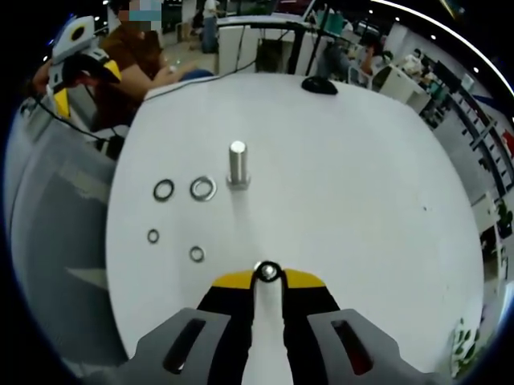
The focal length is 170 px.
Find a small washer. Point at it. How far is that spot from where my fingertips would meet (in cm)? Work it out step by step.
Where the fingertips would meet: pixel (268, 273), depth: about 12.5 cm
Small washer: pixel (201, 180), depth: about 22.1 cm
Forward = object depth - fingertip depth = 22.1 - 12.5 = 9.6 cm
Right of the fingertips: about -8.8 cm
Down from the fingertips: about -8.3 cm
Total distance = sqrt(forward^2 + right^2 + down^2) = sqrt(9.6^2 + (-8.8)^2 + (-8.3)^2) = 15.4 cm
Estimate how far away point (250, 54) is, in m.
1.413
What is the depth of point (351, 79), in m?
1.353
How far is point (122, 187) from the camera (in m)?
0.202
